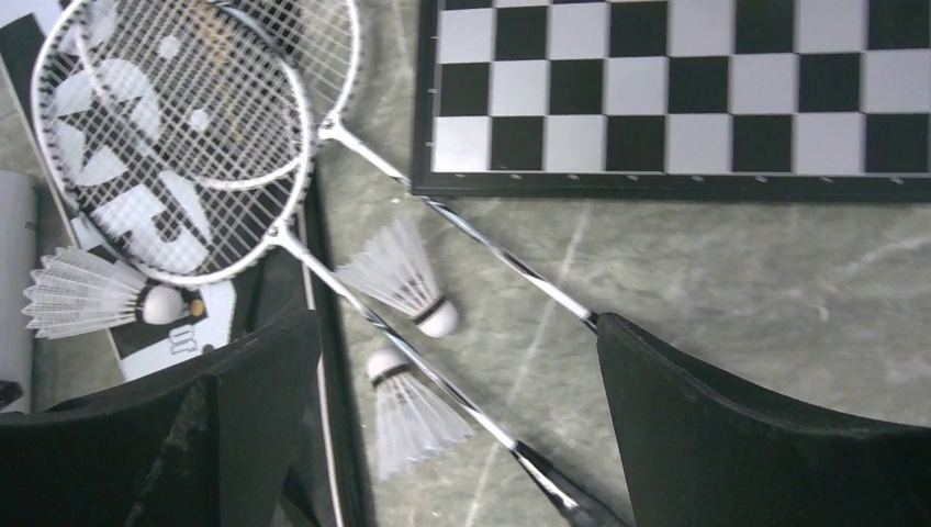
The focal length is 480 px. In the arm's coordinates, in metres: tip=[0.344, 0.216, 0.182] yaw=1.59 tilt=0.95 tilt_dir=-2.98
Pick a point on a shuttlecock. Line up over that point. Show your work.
Shuttlecock: pixel (91, 295)
Where the gripper would land: (516, 306)
Offset right in the image ≈ -0.283 m
Offset up in the image ≈ 0.006 m
Image right, in the arm's axes = (cos(yaw), sin(yaw)) = (cos(1.59), sin(1.59)) = (-0.019, 1.000)
Image up, in the arm's axes = (-sin(yaw), cos(yaw)) = (-1.000, -0.019)
Move = offset right × image right + offset up × image up = -0.283 × (-0.019, 1.000) + 0.006 × (-1.000, -0.019) = (-0.001, -0.283) m
Goal = tip + move = (0.344, 0.216) + (-0.001, -0.283) = (0.343, -0.067) m
Distance to move = √((-0.001)² + (-0.283)²) = 0.283 m
Already lined up (within 0.02 m)? 0.283 ≥ 0.02, so no
